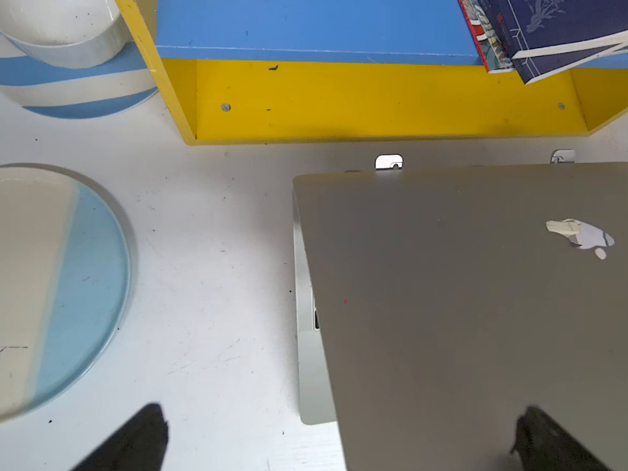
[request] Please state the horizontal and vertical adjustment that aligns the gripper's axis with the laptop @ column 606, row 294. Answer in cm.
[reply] In the gripper's own frame, pointing the fingers straight at the laptop @ column 606, row 294 calls for a shift of 12.7 centimetres right and 2.3 centimetres down.
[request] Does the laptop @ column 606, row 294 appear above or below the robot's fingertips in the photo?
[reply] The laptop @ column 606, row 294 appears above the robot's fingertips in the photo.
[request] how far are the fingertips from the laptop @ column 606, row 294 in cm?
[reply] The gap between the jaw tips and the laptop @ column 606, row 294 is about 15.1 centimetres.
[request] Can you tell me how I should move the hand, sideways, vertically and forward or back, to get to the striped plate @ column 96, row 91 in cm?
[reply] To touch the striped plate @ column 96, row 91, the robot must shift its gripper 26.4 centimetres left, 2.6 centimetres up and 33.7 centimetres forward.
